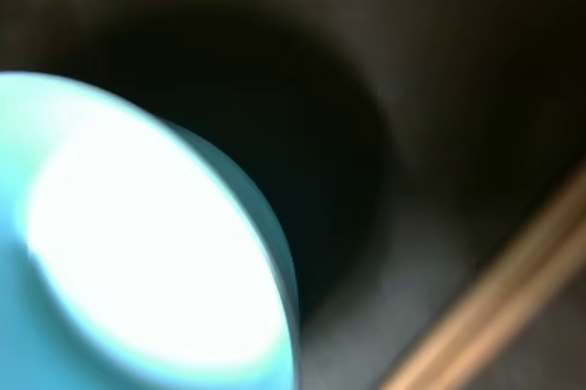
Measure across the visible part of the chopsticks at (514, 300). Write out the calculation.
Physical size: about 1.7 cm
Endpoints: (486, 273), (532, 317)
Apparent size = sqrt((532 - 486)^2 + (317 - 273)^2) = 64 px
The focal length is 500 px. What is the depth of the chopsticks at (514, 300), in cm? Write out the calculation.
Distance = focal length * physical size / apparent size = 500 * 1.7 / 64 = 13.3 cm
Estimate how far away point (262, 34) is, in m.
0.126
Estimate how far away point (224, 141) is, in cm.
13.8
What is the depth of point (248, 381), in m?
0.156
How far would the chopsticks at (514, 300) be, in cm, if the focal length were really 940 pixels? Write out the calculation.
Distance = focal length * physical size / apparent size = 940 * 1.7 / 64 = 25.0 cm
